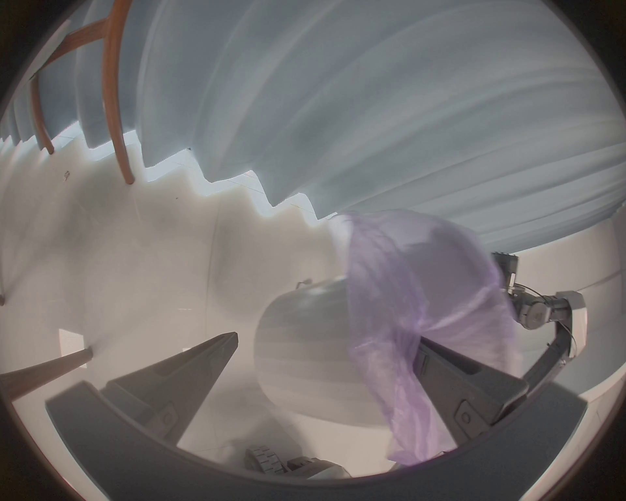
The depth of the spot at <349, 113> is 29.1 centimeters.
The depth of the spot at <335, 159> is 38.4 centimeters.
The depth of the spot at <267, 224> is 55.7 centimeters.
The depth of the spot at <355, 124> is 30.3 centimeters.
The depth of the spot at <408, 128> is 32.9 centimeters.
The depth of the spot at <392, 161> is 41.7 centimeters.
